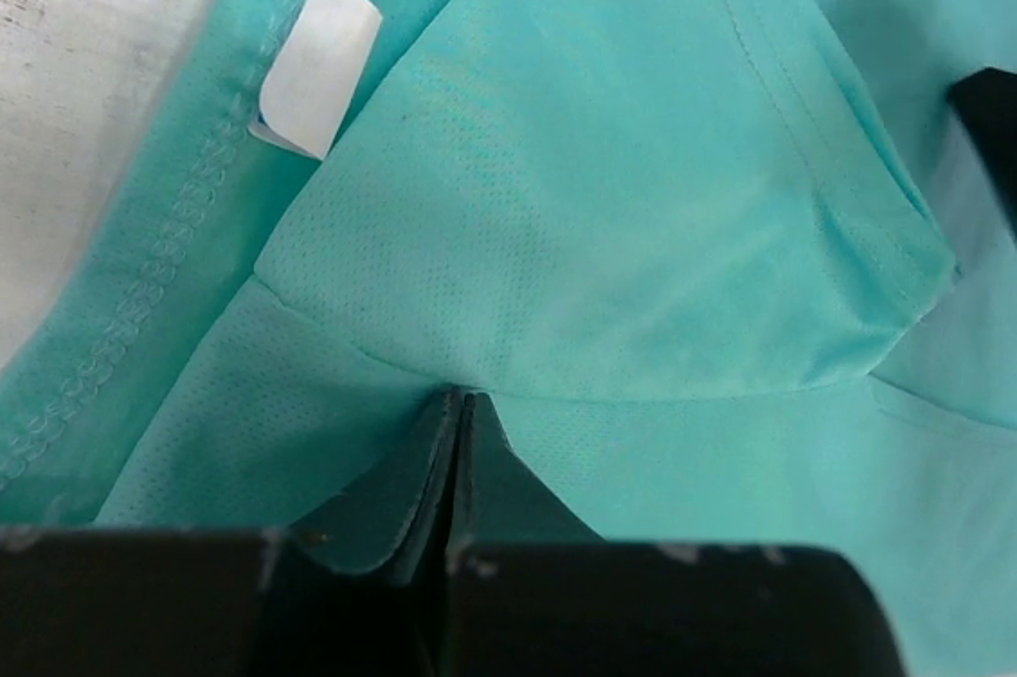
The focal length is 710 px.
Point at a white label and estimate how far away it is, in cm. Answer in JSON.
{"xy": [319, 63], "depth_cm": 12.2}
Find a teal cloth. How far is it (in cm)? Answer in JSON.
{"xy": [477, 297], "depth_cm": 14.5}
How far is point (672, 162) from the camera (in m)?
0.170
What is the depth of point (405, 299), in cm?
13.7
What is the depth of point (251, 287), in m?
0.123
